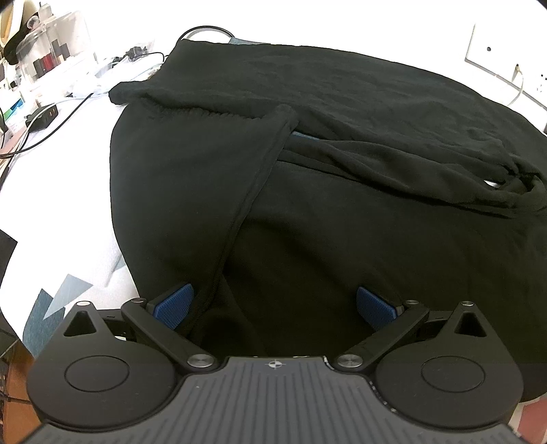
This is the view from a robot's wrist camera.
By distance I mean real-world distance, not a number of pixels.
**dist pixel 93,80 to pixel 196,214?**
Close to 499 millimeters.

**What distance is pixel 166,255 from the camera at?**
161 millimeters or so.

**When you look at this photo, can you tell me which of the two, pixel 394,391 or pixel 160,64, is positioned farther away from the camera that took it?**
Pixel 160,64 is further away.

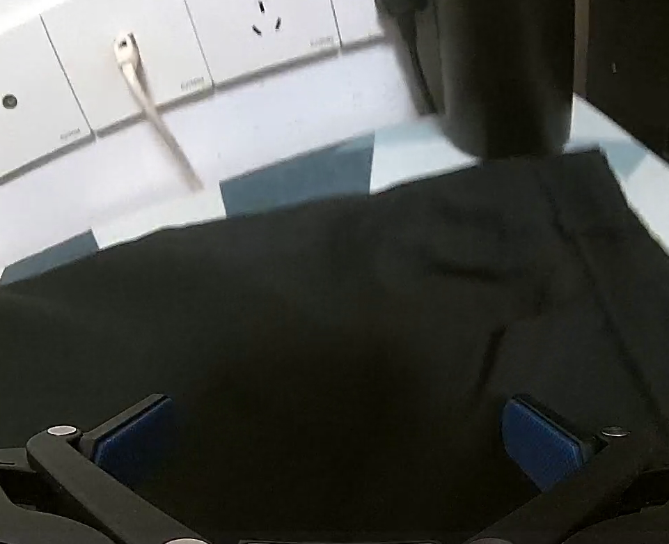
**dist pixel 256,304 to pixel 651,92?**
Close to 273 millimeters.

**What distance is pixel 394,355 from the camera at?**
190 millimeters or so.

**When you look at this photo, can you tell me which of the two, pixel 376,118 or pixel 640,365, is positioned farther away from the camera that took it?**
Pixel 376,118 is further away.

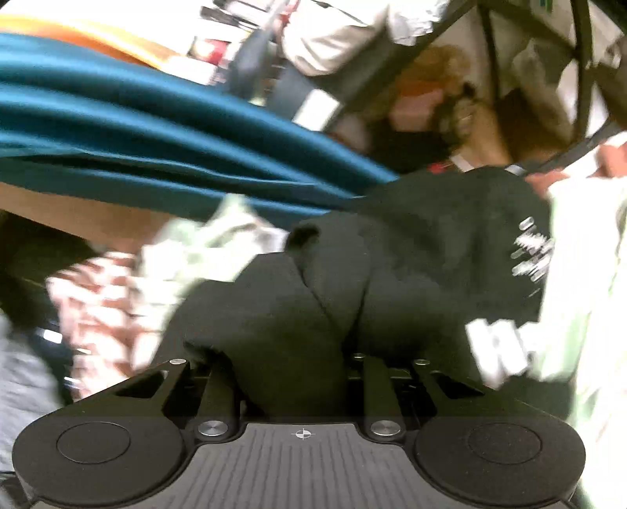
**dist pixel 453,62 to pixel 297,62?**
Close to 476 millimeters.

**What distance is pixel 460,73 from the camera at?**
534 millimeters or so.

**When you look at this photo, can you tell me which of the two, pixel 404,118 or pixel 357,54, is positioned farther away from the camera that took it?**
Pixel 404,118 is further away.

